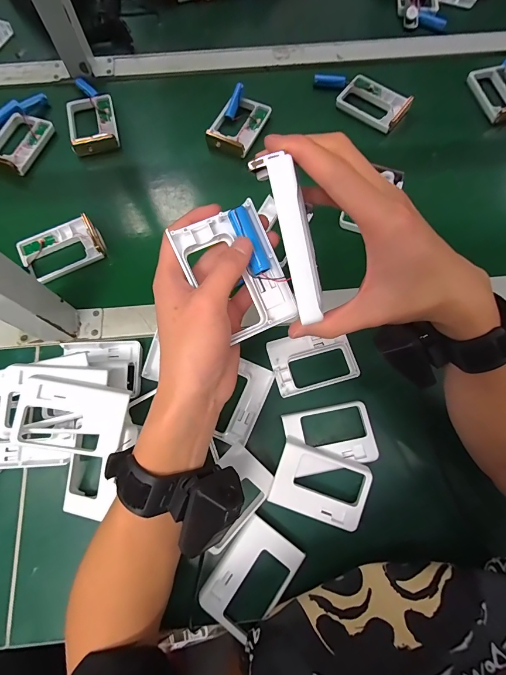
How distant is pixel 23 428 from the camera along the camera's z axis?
0.310 m

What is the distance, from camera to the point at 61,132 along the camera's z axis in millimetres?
510

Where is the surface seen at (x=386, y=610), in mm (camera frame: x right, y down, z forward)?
(100, 205, 252)

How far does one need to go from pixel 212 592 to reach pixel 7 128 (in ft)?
2.211

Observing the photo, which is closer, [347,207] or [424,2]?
[347,207]

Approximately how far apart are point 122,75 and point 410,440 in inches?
27.07

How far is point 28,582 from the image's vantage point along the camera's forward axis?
13.11 inches

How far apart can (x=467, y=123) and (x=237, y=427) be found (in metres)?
0.605

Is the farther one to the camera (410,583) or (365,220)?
(410,583)

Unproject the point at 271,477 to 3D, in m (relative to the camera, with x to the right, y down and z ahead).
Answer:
(0.019, 0.143, 0.341)

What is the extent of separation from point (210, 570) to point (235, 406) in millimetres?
163

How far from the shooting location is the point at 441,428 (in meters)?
0.346

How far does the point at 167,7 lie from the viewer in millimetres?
603

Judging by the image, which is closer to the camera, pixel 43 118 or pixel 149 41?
pixel 43 118

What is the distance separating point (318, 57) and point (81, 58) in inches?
14.91

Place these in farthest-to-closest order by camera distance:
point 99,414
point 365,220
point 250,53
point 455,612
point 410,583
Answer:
point 250,53
point 99,414
point 410,583
point 455,612
point 365,220

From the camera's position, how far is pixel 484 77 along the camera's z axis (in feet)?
1.798

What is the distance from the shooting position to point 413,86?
0.537 m

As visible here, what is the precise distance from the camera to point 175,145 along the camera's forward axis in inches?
23.57

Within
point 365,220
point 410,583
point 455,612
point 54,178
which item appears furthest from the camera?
point 54,178

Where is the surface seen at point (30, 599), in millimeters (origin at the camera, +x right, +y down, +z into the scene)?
(-219, 258, 329)

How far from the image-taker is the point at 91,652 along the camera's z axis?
9.46 inches

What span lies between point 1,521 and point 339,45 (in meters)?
0.844
